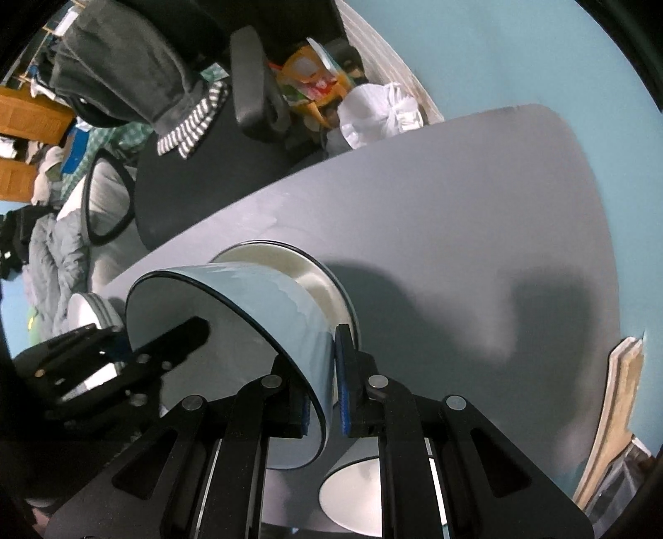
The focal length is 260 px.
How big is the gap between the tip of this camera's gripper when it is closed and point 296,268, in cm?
4.0

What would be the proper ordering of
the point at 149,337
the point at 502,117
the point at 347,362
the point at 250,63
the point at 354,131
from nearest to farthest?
the point at 347,362
the point at 149,337
the point at 502,117
the point at 250,63
the point at 354,131

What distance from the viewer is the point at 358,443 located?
0.176 m

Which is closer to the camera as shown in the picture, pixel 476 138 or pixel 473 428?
pixel 473 428

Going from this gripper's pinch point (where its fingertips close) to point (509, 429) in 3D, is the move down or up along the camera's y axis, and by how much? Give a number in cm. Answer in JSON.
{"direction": "down", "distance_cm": 9.8}

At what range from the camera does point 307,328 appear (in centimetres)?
9.9

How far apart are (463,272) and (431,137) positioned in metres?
0.100

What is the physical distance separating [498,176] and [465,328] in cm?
11.4

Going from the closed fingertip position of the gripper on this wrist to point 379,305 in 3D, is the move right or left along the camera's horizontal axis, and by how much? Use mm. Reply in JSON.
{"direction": "right", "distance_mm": 38}

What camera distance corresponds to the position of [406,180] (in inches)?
6.47

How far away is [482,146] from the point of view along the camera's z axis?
14.7 cm

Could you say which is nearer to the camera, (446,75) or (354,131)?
(446,75)

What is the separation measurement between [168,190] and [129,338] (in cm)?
52.9

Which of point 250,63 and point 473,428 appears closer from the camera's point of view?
point 473,428

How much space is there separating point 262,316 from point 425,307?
0.122 meters

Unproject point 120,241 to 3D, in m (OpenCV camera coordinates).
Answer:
(-0.819, -0.116, 0.802)

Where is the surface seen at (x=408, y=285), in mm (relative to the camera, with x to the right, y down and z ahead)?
(59, 11, 166)

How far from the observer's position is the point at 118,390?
7.3cm

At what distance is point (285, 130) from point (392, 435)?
42.4cm

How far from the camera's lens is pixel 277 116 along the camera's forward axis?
33.6 cm

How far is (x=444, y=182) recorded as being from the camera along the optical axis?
157 millimetres

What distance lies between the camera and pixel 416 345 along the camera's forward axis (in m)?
0.165

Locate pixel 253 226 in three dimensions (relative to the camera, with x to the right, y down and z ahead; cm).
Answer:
(-5.4, -3.4, 19.7)

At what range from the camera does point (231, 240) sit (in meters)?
0.203

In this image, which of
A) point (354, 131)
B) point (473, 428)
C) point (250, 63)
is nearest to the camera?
point (473, 428)

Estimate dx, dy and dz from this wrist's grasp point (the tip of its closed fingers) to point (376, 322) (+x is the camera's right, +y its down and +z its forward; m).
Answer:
(0.036, 0.000, 0.043)

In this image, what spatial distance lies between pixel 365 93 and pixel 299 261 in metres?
0.523
